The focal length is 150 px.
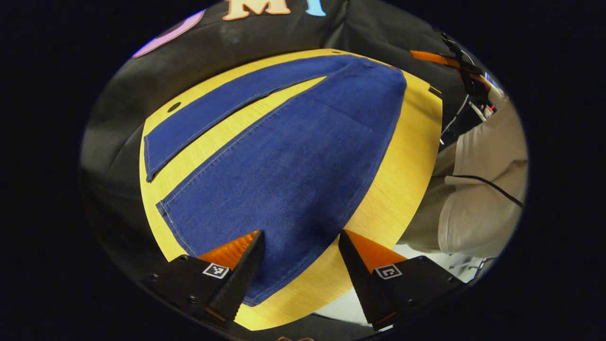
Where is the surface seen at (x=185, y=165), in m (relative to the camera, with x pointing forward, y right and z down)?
(0.185, -0.185, -0.016)

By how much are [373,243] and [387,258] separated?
27mm

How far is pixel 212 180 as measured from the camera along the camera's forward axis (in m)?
0.168

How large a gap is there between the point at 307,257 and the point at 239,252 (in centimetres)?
6.9

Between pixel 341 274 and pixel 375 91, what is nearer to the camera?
pixel 341 274

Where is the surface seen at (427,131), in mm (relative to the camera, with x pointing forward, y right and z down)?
(217, 247, -95)

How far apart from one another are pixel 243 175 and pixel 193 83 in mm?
541

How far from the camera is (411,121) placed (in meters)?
0.225

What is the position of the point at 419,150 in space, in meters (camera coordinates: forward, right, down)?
(0.195, 0.192, -0.043)

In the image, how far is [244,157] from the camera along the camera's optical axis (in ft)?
0.604

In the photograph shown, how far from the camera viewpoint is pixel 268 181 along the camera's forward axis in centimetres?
16.8

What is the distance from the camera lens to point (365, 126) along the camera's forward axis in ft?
0.702

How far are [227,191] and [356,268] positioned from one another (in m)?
0.159

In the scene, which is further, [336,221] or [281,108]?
[281,108]

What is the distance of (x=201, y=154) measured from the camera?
0.642 ft

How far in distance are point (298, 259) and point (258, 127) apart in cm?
20.6

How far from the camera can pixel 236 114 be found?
236 millimetres

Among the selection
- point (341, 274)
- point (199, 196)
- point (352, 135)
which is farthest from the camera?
point (352, 135)

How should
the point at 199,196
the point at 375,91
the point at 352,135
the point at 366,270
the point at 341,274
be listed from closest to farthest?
the point at 366,270, the point at 341,274, the point at 199,196, the point at 352,135, the point at 375,91

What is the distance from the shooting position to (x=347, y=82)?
281 millimetres

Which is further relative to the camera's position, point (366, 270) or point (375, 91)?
point (375, 91)

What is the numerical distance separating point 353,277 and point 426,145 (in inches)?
10.34

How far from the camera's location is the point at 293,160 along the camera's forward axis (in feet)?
0.598
